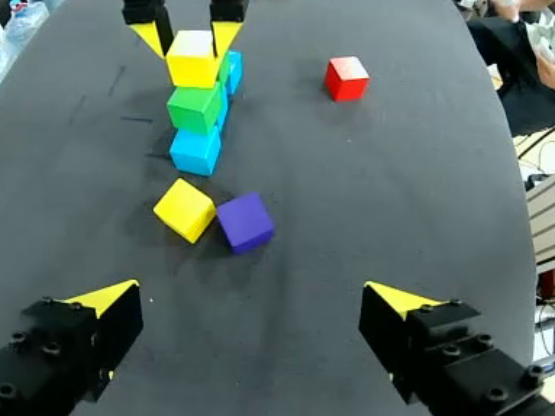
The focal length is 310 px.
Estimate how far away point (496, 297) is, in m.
0.189
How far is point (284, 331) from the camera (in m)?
0.193
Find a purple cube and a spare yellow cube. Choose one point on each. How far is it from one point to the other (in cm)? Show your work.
Purple cube: pixel (247, 222), depth ≈ 20.0 cm
Spare yellow cube: pixel (186, 209), depth ≈ 20.3 cm
Difference across the image ≈ 4.2 cm
Depth difference = 20.3 - 20.0 = 0.3 cm
Total distance = sqrt(difference across the image^2 + depth difference^2) = sqrt(4.2^2 + 0.3^2) = 4.2 cm
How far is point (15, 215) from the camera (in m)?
0.231
